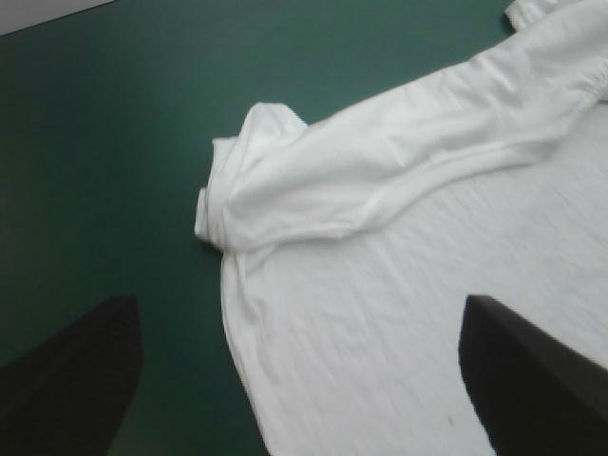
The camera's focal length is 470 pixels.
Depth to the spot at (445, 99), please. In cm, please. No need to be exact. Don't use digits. forty centimetres
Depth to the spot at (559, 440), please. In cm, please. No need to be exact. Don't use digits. eight centimetres
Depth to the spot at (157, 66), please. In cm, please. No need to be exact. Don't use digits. forty-two centimetres
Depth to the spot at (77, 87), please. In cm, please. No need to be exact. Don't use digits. forty-two centimetres
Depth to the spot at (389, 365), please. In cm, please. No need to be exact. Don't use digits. thirty-four centimetres
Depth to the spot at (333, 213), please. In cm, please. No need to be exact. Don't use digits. thirty-seven centimetres
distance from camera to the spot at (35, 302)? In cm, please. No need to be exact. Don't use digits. thirty-six centimetres
